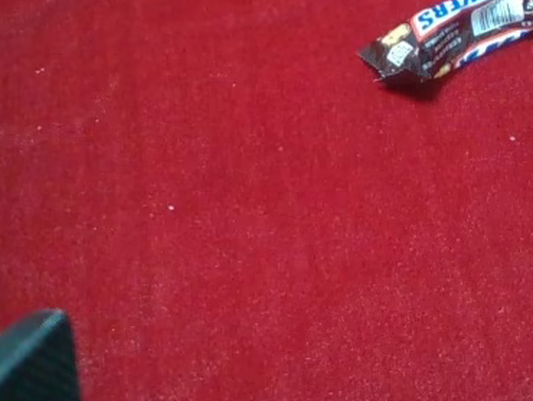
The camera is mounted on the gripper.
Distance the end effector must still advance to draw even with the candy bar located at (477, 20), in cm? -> 33.4 cm.
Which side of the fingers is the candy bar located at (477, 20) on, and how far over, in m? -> Right by 0.061 m.
